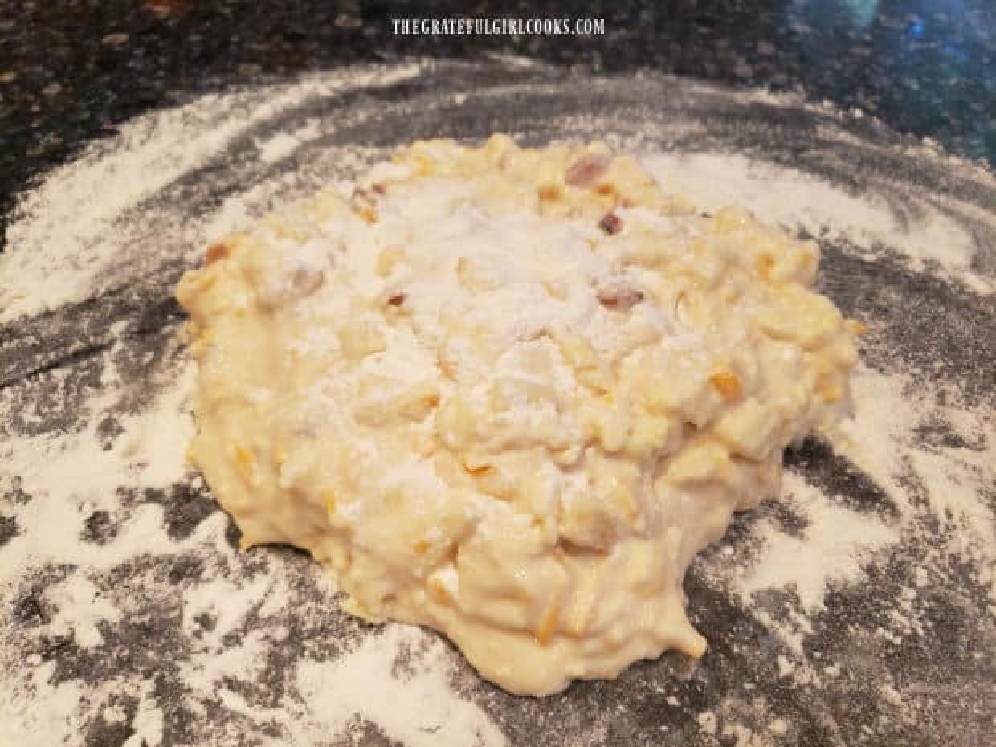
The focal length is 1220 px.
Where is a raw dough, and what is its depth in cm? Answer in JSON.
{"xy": [510, 395], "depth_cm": 38.5}
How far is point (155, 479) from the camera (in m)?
0.43
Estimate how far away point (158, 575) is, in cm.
40.8
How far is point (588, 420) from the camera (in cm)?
39.0
